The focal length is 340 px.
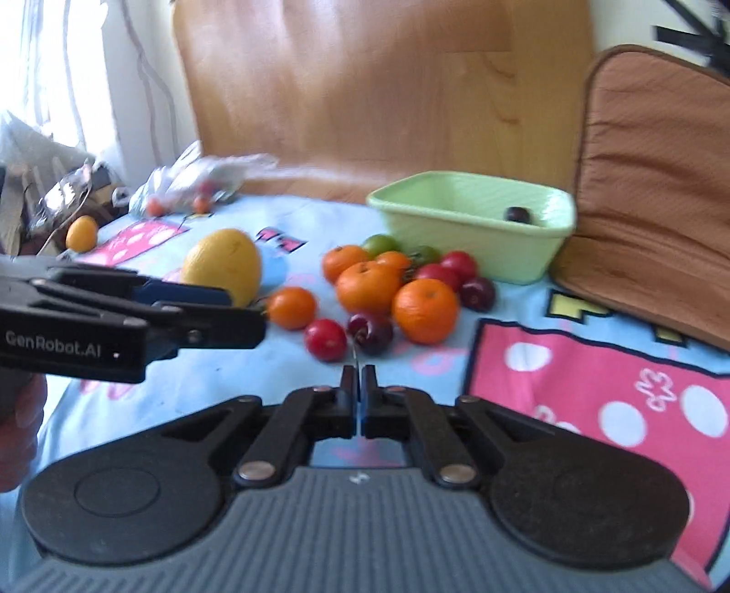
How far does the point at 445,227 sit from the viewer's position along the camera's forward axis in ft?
0.794

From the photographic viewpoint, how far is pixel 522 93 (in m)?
0.286

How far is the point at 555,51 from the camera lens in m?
0.232

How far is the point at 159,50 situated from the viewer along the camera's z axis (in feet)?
1.875

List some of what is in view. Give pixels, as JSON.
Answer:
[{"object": "crumpled clear plastic bag", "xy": [205, 178]}]

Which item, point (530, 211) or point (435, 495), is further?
point (530, 211)

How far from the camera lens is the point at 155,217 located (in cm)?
52.9

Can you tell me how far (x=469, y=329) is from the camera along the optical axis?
8.04 inches

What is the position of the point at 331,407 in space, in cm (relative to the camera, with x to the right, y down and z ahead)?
(-0.7, 3.3, 9.3)

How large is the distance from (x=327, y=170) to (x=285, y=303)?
0.349 metres

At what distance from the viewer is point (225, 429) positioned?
0.228 feet

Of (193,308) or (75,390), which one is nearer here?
(193,308)

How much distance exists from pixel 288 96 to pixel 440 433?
0.539 m

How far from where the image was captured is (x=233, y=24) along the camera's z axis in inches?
17.03

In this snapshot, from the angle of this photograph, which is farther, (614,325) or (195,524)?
(614,325)

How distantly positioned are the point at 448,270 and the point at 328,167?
0.346m

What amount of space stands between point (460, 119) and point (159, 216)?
0.514m

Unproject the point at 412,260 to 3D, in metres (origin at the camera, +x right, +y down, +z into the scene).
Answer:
(0.042, -0.024, 0.251)
